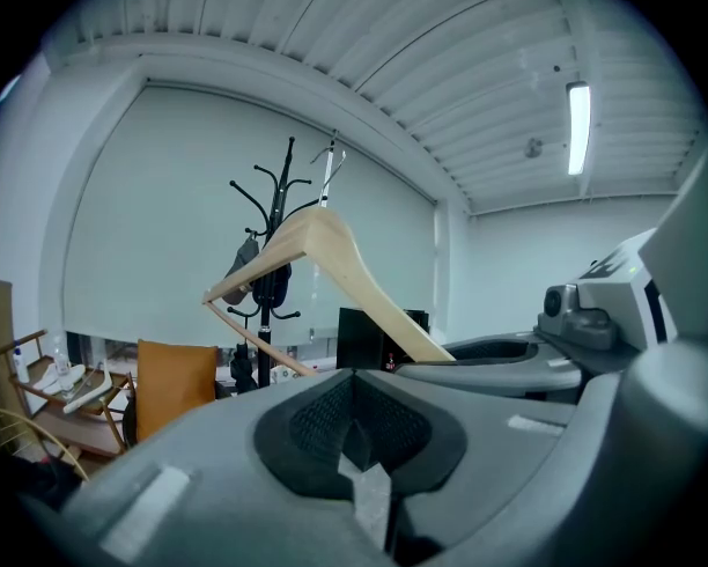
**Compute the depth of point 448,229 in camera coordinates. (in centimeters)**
roughly 223.2 centimeters

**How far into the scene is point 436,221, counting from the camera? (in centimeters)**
roughly 235.5 centimeters

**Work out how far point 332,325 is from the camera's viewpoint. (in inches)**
roughly 52.5 inches

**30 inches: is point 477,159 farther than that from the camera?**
yes

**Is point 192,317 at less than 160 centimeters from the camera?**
yes

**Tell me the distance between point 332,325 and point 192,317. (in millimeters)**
roughly 944 millimeters

